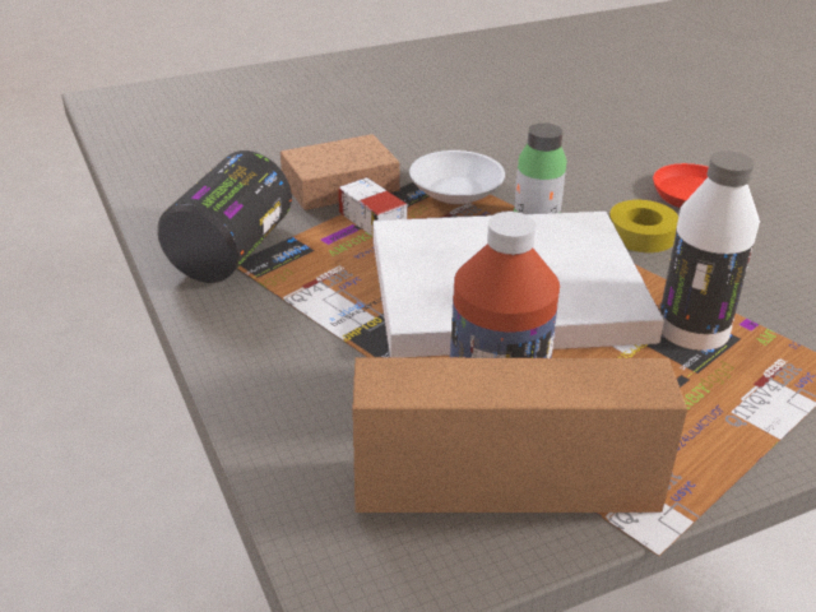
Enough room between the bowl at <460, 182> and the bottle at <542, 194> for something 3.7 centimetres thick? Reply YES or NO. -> NO
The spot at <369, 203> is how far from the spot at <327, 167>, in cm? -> 7.1
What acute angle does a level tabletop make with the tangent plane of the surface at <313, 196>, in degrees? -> 90
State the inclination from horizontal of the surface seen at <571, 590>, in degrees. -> 90
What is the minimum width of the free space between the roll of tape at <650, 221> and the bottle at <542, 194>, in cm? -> 4.4
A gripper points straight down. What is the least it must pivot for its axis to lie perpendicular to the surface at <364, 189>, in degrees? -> 0
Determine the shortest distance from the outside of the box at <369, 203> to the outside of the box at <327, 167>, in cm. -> 0.9
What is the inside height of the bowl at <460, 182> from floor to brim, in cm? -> 1.9
